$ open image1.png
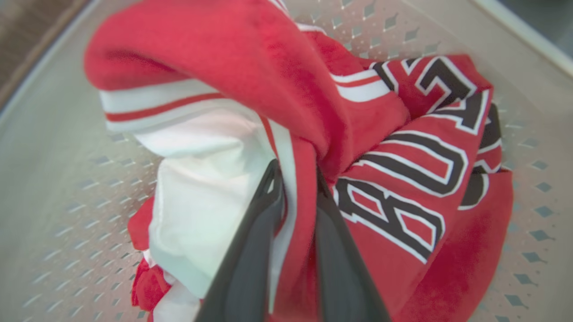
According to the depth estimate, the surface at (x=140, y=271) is 159 mm from the camera.
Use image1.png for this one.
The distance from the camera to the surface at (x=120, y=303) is 145 mm.
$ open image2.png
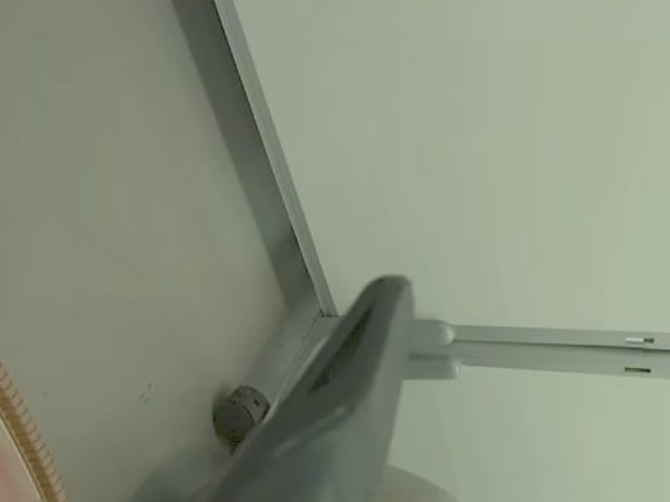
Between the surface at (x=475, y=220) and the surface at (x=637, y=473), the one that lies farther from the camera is the surface at (x=637, y=473).
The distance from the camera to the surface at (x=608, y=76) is 650 mm.
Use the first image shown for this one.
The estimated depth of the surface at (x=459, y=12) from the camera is 90 mm.
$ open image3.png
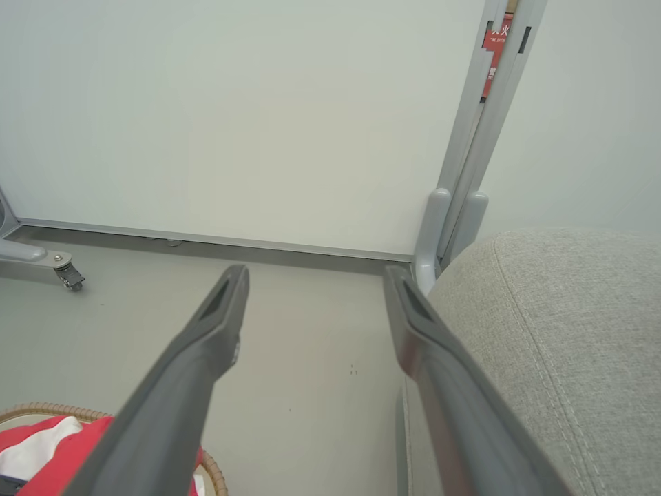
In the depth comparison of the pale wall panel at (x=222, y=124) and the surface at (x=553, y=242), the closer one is the surface at (x=553, y=242).
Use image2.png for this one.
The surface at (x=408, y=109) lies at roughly 751 mm from the camera.
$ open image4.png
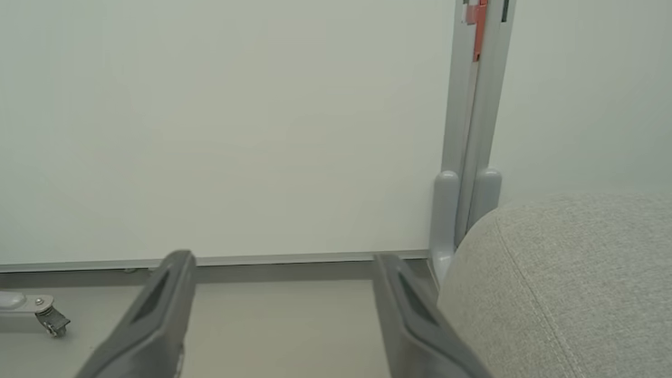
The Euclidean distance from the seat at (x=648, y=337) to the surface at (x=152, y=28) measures 689 mm.
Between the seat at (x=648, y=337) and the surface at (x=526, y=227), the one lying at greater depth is the surface at (x=526, y=227).
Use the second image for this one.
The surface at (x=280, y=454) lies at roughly 80 mm from the camera.
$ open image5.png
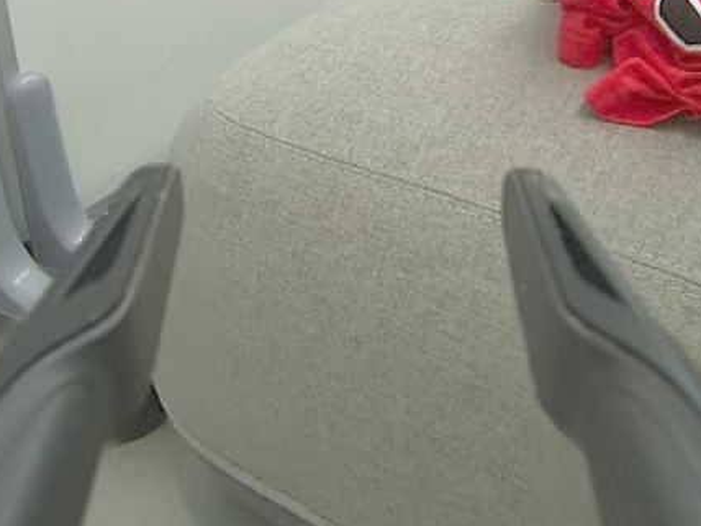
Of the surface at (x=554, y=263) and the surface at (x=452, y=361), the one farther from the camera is the surface at (x=452, y=361).
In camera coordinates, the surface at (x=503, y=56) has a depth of 408 mm.
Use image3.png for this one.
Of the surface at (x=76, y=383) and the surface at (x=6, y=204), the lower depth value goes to the surface at (x=76, y=383).
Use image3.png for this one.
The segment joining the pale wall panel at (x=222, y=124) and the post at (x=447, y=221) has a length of 461 mm.
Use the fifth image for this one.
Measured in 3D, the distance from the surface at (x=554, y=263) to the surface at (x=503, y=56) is 339 mm.
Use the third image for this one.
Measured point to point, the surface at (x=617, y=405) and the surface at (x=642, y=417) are 12 mm apart.
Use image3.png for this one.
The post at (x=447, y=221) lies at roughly 675 mm from the camera.
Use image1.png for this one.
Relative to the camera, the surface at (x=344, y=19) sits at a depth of 119 mm.
